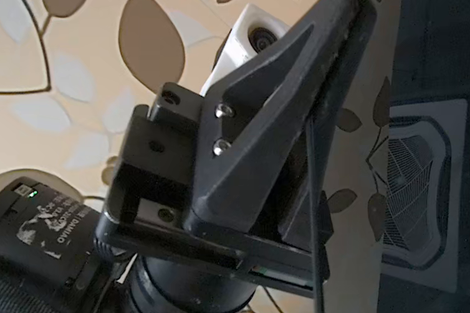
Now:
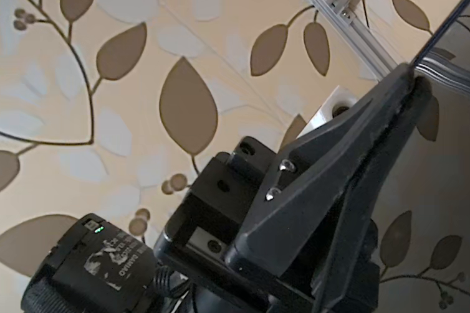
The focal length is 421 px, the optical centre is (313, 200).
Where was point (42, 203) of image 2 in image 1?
[4, 158]
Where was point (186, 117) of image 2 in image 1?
[150, 55]
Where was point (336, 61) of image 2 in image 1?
out of view
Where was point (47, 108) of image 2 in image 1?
out of view
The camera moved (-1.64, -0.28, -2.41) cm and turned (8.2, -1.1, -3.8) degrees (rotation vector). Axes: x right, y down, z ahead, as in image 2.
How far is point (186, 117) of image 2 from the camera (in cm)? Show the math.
In image 1: (150, 55)
Lens distortion: small, but non-square pixels can throw off triangulation
Depth by eye ≈ 71.1 cm
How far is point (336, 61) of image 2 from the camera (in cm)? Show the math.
In image 1: out of view, so can't triangulate
Depth by eye ≈ 82.8 cm
